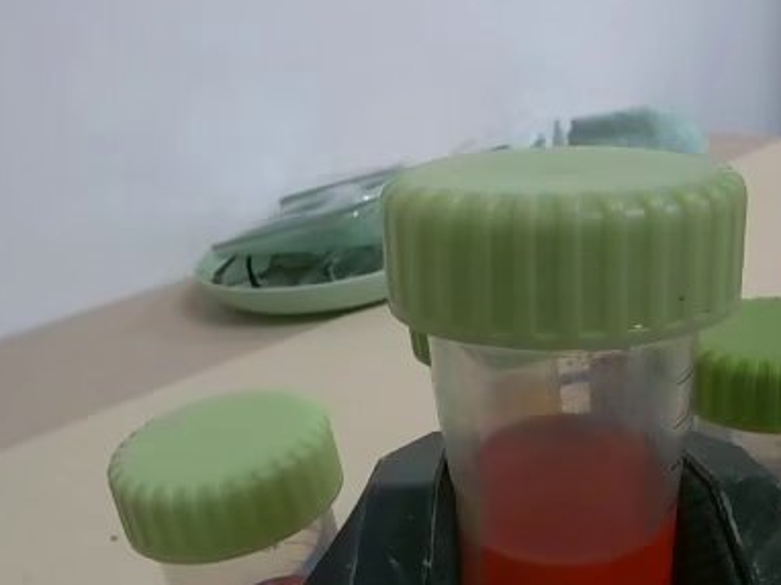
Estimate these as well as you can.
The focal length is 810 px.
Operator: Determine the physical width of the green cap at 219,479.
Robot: 0.034m
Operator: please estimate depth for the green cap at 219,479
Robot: 0.117m
